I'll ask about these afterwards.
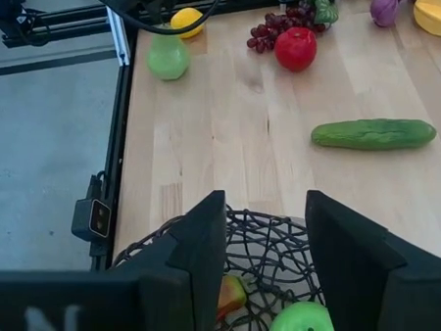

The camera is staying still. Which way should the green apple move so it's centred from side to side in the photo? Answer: Left.
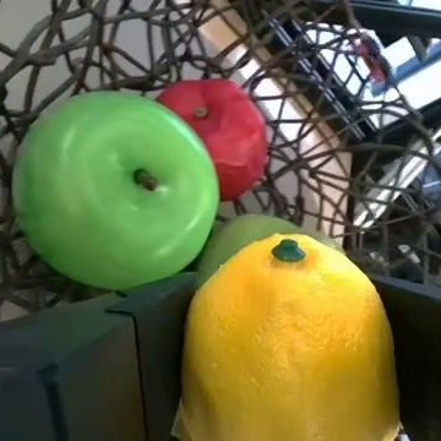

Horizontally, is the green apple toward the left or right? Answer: Left.
